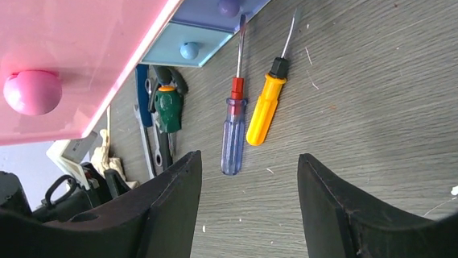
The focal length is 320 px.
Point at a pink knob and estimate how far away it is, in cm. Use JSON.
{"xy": [33, 93], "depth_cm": 11.8}
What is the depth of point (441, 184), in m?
0.192
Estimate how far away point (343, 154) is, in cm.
24.3
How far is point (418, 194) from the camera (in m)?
0.203
